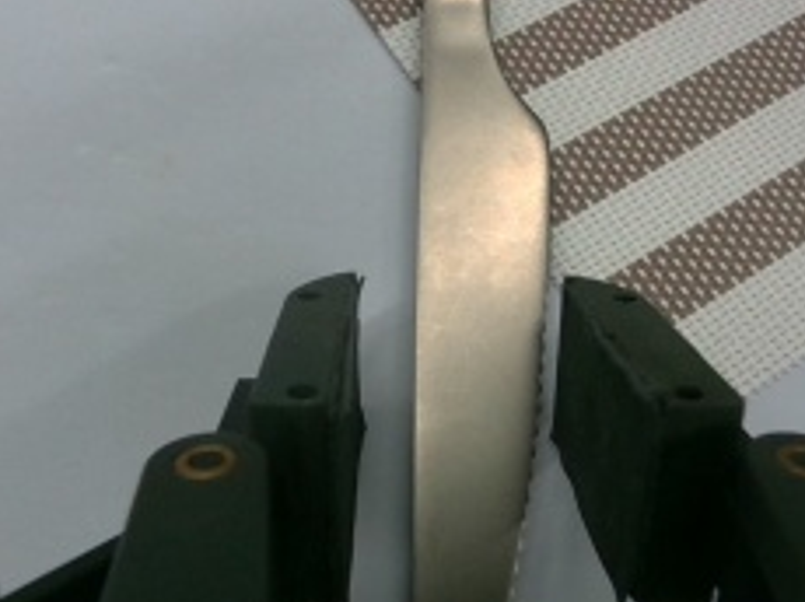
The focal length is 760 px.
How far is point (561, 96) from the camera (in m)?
0.129
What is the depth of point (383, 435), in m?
0.110
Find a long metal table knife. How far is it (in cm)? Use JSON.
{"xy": [481, 180], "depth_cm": 12.1}
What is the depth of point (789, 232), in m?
0.122
